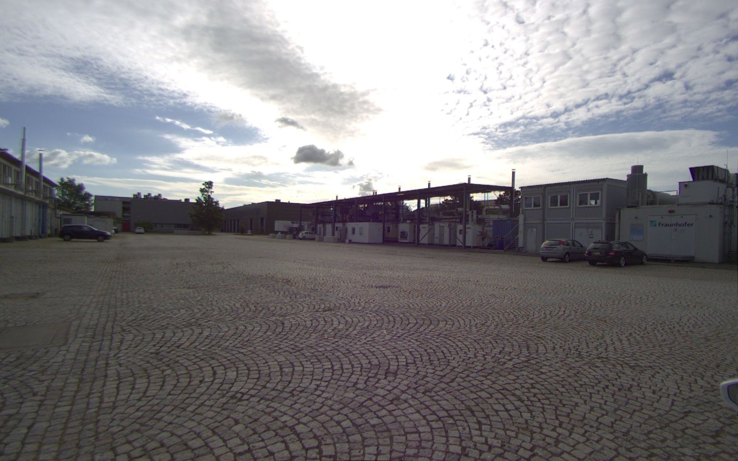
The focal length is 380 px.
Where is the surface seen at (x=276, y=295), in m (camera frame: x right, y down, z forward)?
(-2.02, 1.26, 8.00)

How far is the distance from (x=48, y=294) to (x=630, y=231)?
3181 centimetres

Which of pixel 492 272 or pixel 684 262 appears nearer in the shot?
pixel 492 272

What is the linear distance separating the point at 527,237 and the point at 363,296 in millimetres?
29487

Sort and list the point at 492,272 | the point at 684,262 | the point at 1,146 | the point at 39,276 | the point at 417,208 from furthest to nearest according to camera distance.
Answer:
the point at 417,208
the point at 1,146
the point at 684,262
the point at 492,272
the point at 39,276

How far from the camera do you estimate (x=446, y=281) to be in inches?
420

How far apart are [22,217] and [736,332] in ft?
183

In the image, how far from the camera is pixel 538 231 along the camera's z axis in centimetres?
3316

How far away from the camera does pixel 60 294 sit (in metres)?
7.89

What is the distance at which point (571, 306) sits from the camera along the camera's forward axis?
744cm

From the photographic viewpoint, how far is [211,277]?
1086 cm

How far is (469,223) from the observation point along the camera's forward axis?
1700 inches

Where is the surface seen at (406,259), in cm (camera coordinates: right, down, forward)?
(180, 135, 1987)

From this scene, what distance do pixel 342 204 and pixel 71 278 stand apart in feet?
198

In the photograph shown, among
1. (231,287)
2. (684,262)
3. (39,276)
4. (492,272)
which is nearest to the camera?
(231,287)

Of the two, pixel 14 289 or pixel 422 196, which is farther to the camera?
pixel 422 196

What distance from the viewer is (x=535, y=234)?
109ft

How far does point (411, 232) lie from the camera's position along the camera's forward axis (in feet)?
175

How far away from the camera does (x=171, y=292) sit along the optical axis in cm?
813

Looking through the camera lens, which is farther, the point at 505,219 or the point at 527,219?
the point at 505,219

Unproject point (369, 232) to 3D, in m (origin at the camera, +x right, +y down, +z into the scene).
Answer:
(-0.32, -0.10, 53.26)

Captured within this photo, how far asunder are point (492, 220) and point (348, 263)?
28227 mm

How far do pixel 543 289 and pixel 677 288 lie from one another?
4.21 m
